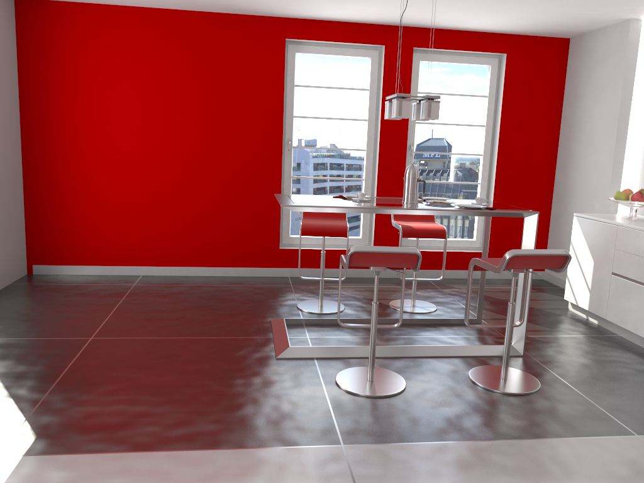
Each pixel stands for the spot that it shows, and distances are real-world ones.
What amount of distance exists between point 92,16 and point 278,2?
1798 millimetres

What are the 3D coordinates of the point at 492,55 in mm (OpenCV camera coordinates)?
(1809, -1976, 5909)

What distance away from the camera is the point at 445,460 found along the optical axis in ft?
8.19

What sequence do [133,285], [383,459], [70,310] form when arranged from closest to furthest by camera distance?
[383,459]
[70,310]
[133,285]

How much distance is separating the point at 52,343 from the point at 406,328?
2.53m

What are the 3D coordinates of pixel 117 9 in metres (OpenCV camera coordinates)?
(-1.93, -2.19, 5.25)

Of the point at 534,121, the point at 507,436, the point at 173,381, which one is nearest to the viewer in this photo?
the point at 507,436

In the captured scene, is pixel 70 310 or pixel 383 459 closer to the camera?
pixel 383 459

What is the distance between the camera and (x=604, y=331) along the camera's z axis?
4.46 metres

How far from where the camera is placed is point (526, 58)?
19.2ft

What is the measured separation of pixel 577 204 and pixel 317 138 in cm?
274

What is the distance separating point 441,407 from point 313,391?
71 cm

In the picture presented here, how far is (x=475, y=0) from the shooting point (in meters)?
4.57

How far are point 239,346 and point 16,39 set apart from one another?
3.72m

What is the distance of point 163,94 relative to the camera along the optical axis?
543 centimetres

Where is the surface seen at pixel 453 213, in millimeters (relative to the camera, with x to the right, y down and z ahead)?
(860, -183, 3639)

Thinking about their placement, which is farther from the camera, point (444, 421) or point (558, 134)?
point (558, 134)

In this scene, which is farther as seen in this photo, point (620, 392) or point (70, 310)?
point (70, 310)

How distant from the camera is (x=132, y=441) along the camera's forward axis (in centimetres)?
254

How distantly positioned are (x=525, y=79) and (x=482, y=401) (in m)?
4.00

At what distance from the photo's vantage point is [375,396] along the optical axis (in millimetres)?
3099

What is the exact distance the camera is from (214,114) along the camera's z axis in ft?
18.1

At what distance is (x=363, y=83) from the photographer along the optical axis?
579 centimetres
